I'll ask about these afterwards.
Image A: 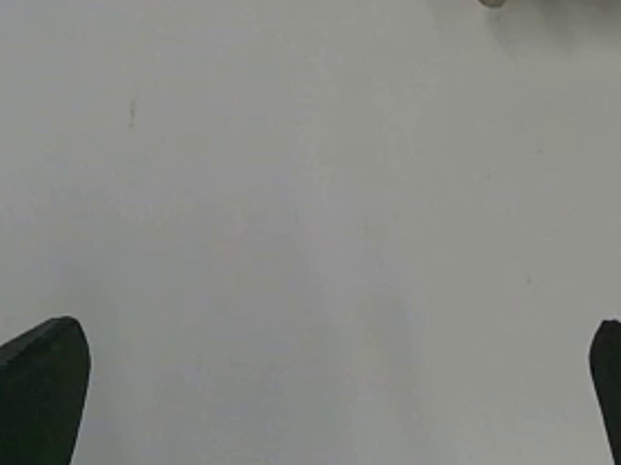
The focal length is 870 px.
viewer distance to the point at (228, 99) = 0.44 meters
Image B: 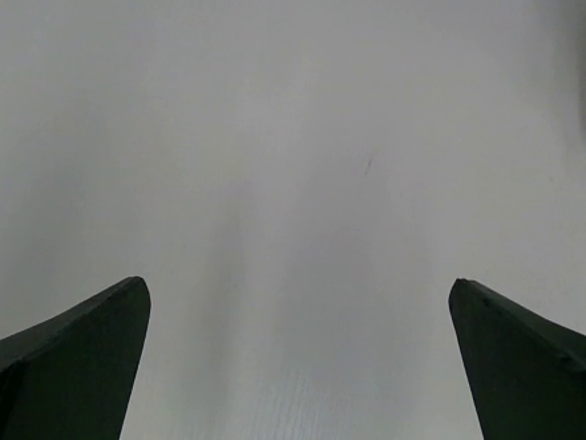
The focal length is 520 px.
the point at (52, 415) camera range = 0.09 meters
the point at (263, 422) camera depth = 0.34 meters
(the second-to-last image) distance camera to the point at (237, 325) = 0.40 meters
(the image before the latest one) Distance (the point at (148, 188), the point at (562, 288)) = 0.22 meters
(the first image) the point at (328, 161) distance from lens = 0.44 meters
